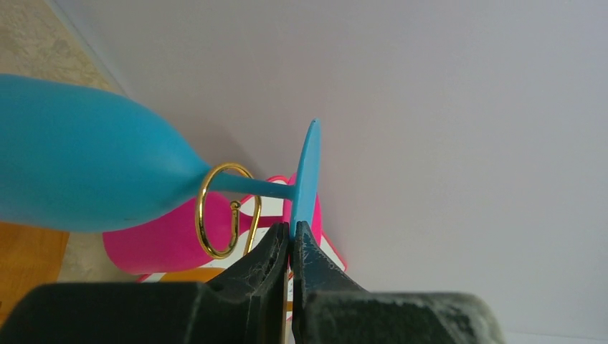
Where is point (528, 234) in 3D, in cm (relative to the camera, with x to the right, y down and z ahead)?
(39.9, 10.8, 55.3)

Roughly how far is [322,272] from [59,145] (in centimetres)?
12.0

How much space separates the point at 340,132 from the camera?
474 mm

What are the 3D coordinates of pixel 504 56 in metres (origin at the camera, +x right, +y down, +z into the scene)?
(0.227, -0.138, 0.353)

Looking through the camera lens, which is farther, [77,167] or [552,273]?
[552,273]

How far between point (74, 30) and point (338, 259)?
2.023 ft

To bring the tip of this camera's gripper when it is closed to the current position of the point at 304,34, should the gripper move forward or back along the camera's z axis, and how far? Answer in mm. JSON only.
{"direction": "forward", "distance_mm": 232}

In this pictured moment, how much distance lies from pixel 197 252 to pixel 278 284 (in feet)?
0.577

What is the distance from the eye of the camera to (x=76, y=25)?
1.398 feet

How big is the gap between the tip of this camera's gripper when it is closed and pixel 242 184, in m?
0.032

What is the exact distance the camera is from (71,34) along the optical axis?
419 mm

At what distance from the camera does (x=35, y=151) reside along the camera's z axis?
0.122 m

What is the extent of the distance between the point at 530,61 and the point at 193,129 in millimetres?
491

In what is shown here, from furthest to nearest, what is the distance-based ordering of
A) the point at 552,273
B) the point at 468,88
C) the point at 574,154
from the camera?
1. the point at 552,273
2. the point at 574,154
3. the point at 468,88

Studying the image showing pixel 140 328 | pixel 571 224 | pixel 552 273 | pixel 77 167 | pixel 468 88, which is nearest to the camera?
pixel 140 328

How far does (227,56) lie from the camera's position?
422 mm

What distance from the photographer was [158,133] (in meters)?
0.146

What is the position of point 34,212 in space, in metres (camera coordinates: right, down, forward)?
(-0.119, 0.016, 0.131)

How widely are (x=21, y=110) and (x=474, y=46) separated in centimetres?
40.3

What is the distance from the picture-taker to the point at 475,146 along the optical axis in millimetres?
444

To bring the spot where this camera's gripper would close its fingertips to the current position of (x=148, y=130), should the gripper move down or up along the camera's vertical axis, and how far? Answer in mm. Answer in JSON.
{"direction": "up", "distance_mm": 46}

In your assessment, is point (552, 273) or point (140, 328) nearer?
point (140, 328)

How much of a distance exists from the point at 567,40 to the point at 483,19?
92mm

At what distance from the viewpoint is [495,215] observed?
534 millimetres

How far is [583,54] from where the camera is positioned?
33.5 cm

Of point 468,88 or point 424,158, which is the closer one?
point 468,88

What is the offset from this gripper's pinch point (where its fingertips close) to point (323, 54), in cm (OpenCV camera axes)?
(2.6, -18.0, 24.6)
